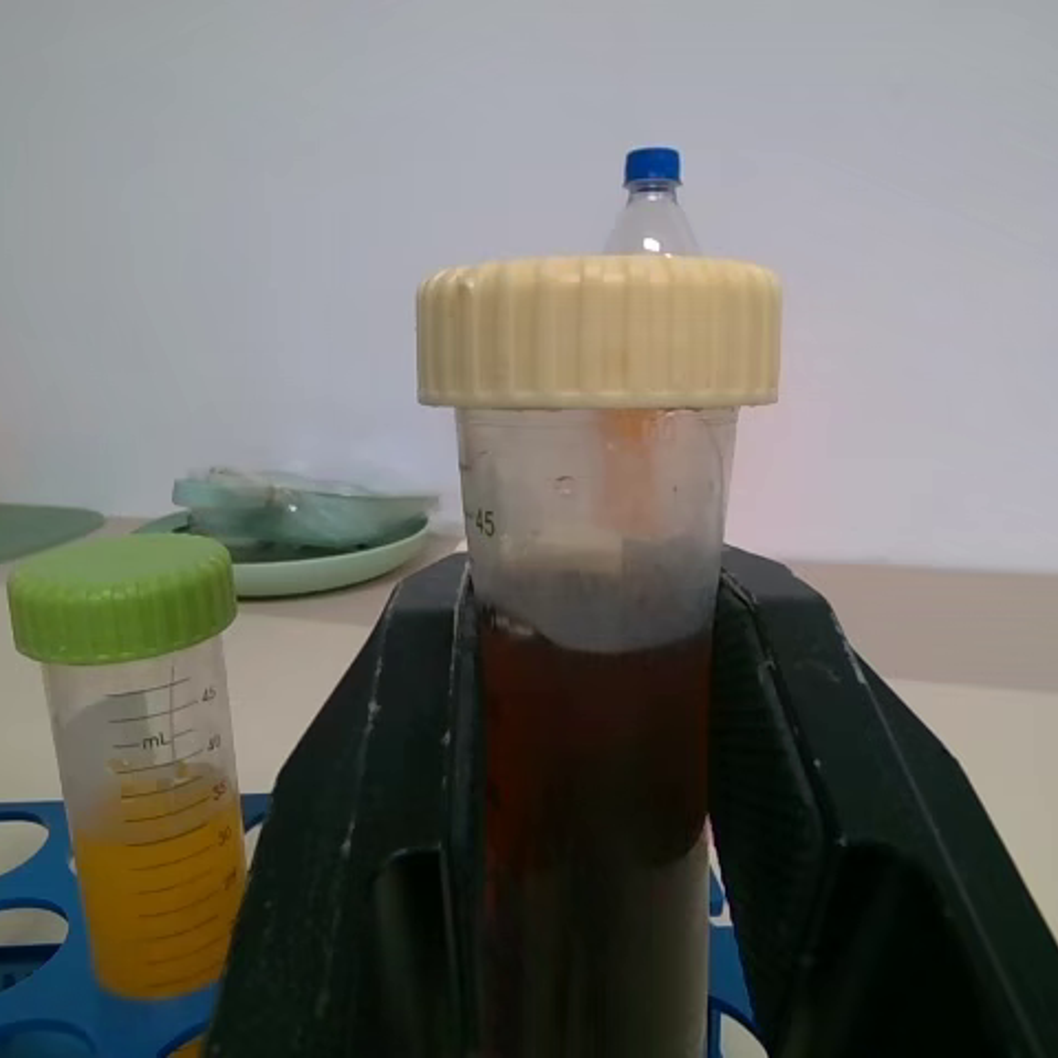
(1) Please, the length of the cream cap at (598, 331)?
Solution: approximately 3 centimeters
